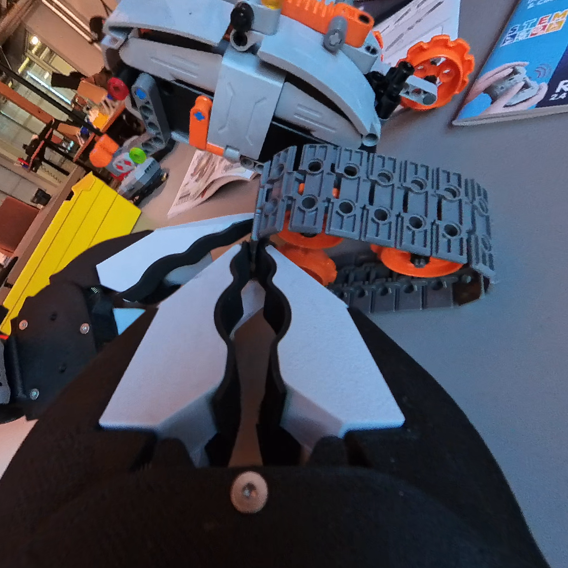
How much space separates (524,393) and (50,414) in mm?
142

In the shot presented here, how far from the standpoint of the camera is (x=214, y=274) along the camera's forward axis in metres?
0.108

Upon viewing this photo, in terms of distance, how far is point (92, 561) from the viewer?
4.2 centimetres

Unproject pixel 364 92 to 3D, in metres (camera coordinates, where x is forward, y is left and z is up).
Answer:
(0.119, -0.029, 0.073)

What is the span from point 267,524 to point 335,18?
14.3cm

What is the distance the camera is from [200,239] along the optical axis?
0.167 meters

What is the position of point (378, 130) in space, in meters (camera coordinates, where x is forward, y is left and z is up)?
(0.125, -0.036, 0.061)

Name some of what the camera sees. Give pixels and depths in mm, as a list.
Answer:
- grey table [528,345]: 123 mm

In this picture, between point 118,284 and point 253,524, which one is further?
point 118,284

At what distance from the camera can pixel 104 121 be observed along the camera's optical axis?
3.273 meters

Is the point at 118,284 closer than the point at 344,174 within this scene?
No

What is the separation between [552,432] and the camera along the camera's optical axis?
0.110 m

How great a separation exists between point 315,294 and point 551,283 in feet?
0.298

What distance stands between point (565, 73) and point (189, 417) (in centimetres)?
20.8

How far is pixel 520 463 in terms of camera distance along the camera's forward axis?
0.365 ft

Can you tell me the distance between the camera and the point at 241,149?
13.3 cm

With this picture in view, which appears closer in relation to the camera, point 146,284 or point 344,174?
point 344,174

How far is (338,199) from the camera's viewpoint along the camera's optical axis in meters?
0.109
